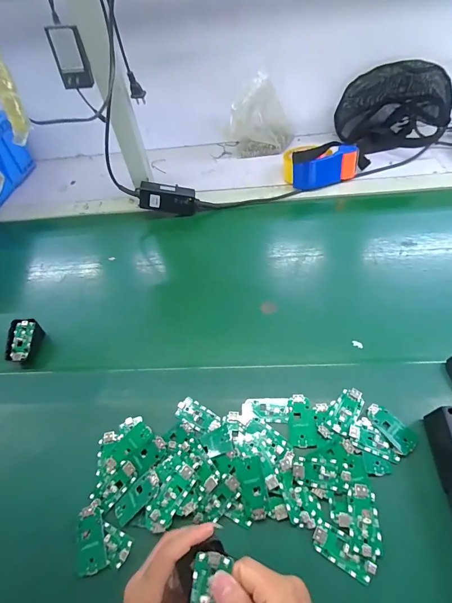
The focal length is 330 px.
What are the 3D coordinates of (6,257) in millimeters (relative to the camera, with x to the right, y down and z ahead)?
(-608, -121, 916)

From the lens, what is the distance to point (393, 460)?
1.284 ft

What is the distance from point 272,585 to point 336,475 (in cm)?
15.9

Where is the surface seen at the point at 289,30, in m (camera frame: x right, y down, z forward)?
(0.157, -0.671, 0.818)

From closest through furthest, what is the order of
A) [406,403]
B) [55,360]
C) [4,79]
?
[4,79] < [406,403] < [55,360]

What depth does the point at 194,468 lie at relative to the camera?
1.308 feet

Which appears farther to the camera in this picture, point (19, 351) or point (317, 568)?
point (19, 351)

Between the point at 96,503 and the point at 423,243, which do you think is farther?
the point at 423,243

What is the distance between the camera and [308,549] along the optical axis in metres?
0.354

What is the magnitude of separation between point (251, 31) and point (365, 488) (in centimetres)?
95.7

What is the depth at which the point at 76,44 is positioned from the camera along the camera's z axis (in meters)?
0.539

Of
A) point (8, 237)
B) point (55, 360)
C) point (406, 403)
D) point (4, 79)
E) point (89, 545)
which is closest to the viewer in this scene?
point (4, 79)

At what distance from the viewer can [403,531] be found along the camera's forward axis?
353mm

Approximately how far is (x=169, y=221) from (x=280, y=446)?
53.3 cm

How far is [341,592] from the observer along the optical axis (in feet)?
1.100

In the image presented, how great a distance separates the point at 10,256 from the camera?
0.920 meters

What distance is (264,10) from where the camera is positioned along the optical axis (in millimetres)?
773

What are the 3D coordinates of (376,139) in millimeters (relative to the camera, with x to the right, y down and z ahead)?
(364, -393, 801)

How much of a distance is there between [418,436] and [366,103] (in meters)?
0.755

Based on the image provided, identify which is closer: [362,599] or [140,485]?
[362,599]

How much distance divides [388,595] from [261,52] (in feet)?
3.414

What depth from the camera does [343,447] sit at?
1.293ft

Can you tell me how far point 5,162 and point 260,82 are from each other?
678 mm
